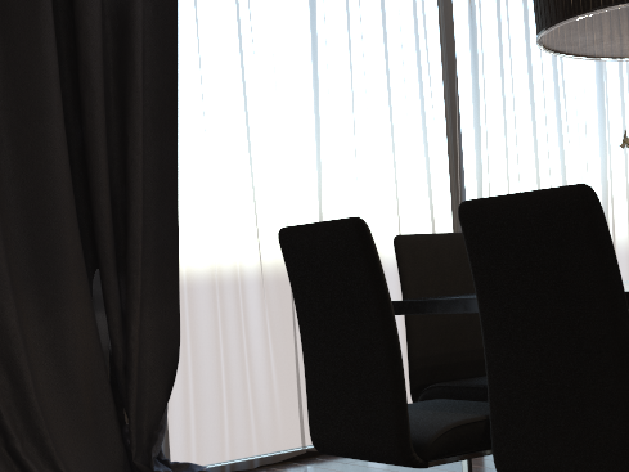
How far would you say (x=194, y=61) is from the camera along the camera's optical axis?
5.08 m

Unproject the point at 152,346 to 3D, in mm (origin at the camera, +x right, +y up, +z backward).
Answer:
(-657, -457, -4773)

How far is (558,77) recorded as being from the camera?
21.7 feet

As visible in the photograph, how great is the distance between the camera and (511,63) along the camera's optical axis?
636cm

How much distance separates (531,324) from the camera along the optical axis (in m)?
2.06

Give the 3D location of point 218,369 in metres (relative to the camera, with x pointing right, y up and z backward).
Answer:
(-0.42, -0.59, -5.04)

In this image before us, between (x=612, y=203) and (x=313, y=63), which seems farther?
(x=612, y=203)

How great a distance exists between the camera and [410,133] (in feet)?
19.4

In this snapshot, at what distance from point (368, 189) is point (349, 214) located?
0.61 feet

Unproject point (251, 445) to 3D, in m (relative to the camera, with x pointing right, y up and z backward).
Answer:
(-0.28, -0.94, -5.13)

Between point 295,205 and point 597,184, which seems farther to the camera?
point 597,184

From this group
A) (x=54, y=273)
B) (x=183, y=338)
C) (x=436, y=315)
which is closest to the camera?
(x=436, y=315)

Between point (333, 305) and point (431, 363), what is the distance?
1.10 metres

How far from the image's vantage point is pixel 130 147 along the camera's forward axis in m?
4.69

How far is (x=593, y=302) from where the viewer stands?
1.92m

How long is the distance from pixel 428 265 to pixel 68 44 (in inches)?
73.5

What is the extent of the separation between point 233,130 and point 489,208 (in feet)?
10.7

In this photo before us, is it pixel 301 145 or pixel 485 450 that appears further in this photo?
pixel 301 145

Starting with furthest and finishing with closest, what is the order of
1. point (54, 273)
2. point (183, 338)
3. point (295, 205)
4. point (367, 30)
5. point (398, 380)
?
point (367, 30) > point (295, 205) > point (183, 338) > point (54, 273) > point (398, 380)

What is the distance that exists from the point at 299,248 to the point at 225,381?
254 cm

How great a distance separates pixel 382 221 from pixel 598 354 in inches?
151

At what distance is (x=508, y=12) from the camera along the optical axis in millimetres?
6372

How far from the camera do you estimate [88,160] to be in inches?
182
